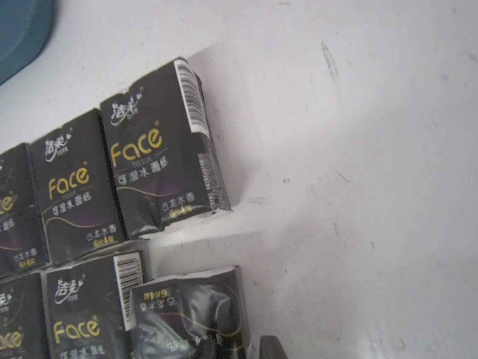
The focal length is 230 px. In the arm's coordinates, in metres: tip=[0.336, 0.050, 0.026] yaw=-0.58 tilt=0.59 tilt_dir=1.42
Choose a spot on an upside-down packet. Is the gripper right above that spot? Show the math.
Upside-down packet: at (190, 316)
Going straight down, the gripper lands at: (222, 344)
Error right in the picture ≈ -0.010 m
Error up in the picture ≈ 0.013 m
Picture right, in the arm's axes = (cos(yaw), sin(yaw)) = (cos(-0.58), sin(-0.58)) = (0.836, -0.548)
Picture up, in the arm's axes = (-sin(yaw), cos(yaw)) = (0.548, 0.836)
Move = error right × picture right + error up × picture up = -0.010 × (0.836, -0.548) + 0.013 × (0.548, 0.836) = (-0.001, 0.016) m
Target = tip + move = (0.336, 0.050) + (-0.001, 0.016) = (0.335, 0.066) m
Distance to move = √((-0.001)² + 0.016²) = 0.016 m
Lined up (within 0.02 m)? 0.016 < 0.02, so yes
